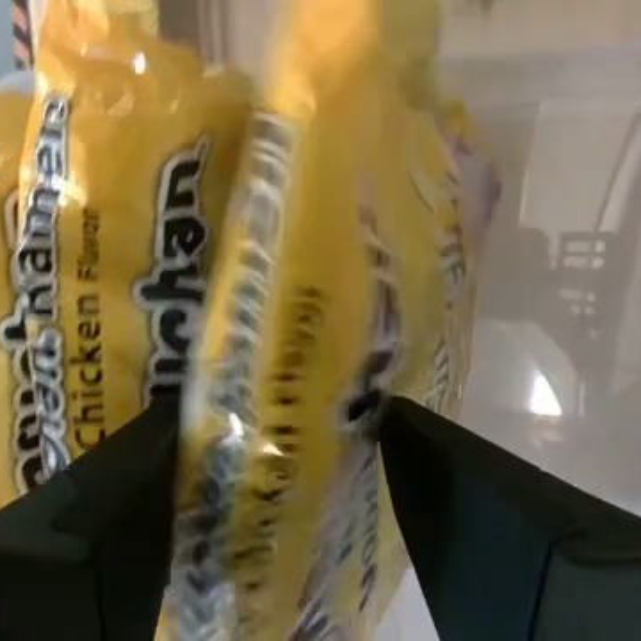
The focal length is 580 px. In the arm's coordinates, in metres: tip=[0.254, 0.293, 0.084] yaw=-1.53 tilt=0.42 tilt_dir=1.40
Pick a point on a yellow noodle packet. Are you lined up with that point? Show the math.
Yellow noodle packet: at (324, 321)
Where the gripper would land: (292, 426)
Gap right in the image ≈ 0.010 m
Gap up in the image ≈ 0.026 m
Image right, in the arm's axes = (cos(yaw), sin(yaw)) = (cos(-1.53), sin(-1.53)) = (0.041, -0.999)
Image up, in the arm's axes = (-sin(yaw), cos(yaw)) = (0.999, 0.041)
Move = gap right * image right + gap up * image up = 0.010 * (0.041, -0.999) + 0.026 * (0.999, 0.041) = (0.026, -0.009) m
Goal = tip + move = (0.254, 0.293) + (0.026, -0.009) = (0.280, 0.284) m
Distance to move = sqrt(0.026^2 + (-0.009)^2) = 0.028 m
Lined up (within 0.02 m)? 0.028 >= 0.02, so no
